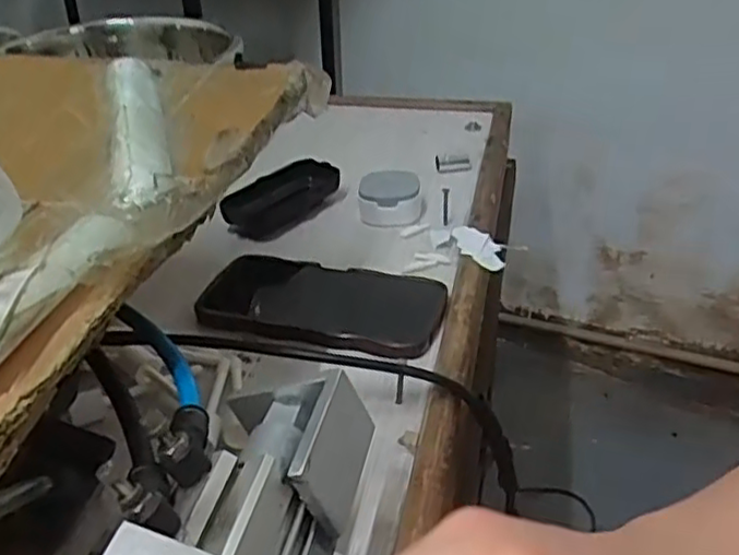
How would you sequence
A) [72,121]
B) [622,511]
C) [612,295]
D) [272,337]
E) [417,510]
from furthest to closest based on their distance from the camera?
[612,295] > [622,511] > [272,337] > [72,121] > [417,510]

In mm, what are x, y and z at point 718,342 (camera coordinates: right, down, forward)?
(679, 126, 1417)

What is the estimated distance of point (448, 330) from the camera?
19.32 inches

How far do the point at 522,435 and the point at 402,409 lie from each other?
100.5cm

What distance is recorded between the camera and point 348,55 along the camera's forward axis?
75.64 inches

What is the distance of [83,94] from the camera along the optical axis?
43.6 centimetres

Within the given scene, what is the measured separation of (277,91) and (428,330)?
0.181 metres

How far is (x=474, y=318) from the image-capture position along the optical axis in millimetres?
501

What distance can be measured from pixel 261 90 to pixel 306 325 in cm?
16.2

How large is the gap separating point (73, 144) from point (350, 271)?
0.726ft

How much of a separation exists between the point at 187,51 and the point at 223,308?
36.0cm

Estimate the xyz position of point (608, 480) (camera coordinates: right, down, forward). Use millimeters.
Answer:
(435, 369, 1328)

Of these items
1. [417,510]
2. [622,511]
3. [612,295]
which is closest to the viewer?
[417,510]

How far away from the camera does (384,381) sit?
17.14 inches

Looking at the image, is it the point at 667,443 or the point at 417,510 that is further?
the point at 667,443

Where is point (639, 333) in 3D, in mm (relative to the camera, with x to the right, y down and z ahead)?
(558, 116, 1509)

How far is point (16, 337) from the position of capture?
0.237 metres

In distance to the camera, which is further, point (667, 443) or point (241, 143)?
point (667, 443)

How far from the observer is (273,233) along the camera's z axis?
60.6 centimetres

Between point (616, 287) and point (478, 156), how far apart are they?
2.835 ft

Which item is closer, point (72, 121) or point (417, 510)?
point (417, 510)

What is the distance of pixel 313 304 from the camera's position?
0.505 meters

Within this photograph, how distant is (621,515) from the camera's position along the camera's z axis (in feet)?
4.292
